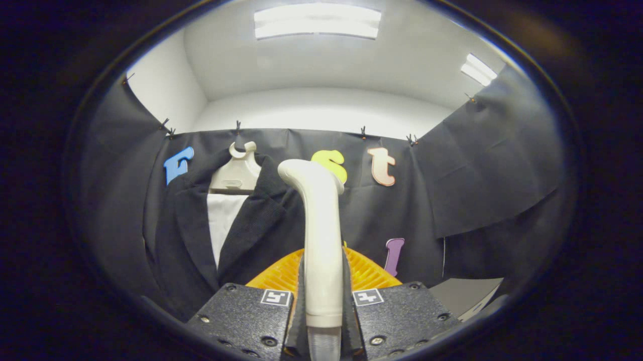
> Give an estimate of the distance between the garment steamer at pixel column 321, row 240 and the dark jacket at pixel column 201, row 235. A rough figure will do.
roughly 0.23m
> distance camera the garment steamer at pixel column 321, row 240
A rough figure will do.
roughly 0.12m
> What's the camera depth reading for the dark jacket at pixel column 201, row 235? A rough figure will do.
roughly 0.20m
